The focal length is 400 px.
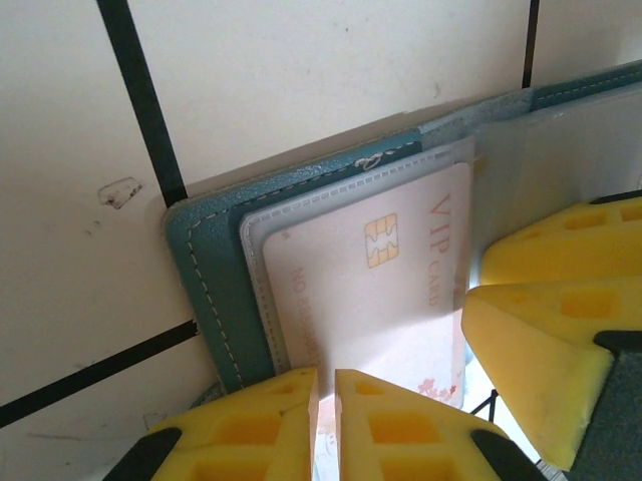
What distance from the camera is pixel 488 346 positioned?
9.8 centimetres

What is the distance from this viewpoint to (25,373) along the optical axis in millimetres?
64

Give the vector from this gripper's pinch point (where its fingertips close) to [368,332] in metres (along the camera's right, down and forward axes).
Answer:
(0.011, -0.012, 0.003)

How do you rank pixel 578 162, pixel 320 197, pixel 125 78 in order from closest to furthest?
pixel 125 78 < pixel 320 197 < pixel 578 162

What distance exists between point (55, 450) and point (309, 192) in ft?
0.22

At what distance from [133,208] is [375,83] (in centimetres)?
5.3

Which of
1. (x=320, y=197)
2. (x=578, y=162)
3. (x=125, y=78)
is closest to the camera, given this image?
(x=125, y=78)

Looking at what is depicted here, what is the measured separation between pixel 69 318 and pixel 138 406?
2.4 cm

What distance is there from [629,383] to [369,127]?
2.64 inches

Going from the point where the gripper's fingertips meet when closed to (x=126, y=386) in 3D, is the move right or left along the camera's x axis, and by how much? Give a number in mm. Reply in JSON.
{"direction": "left", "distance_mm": 38}

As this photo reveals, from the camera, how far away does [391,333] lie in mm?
101

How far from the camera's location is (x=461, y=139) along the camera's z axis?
0.09m

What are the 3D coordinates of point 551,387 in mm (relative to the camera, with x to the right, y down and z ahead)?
(47, 29, 79)

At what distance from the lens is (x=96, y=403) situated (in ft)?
0.24

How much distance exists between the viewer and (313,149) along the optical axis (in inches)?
3.13

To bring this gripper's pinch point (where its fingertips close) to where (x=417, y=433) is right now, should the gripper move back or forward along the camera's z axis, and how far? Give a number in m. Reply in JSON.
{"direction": "back", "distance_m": 0.024}

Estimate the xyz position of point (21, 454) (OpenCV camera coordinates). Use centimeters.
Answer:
(-5.2, 3.7, 6.8)

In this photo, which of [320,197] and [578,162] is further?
[578,162]

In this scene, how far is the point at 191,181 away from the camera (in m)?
0.07

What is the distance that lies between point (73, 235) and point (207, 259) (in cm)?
2.1

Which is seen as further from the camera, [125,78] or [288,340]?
[288,340]

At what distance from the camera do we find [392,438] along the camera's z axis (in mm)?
72

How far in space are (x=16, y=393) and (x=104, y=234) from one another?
3.0cm

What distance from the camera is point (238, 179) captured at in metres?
0.07

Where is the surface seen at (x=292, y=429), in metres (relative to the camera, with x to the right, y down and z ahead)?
(-0.004, 0.030, 0.064)

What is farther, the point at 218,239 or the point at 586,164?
the point at 586,164

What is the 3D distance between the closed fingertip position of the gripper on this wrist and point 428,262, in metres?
0.04
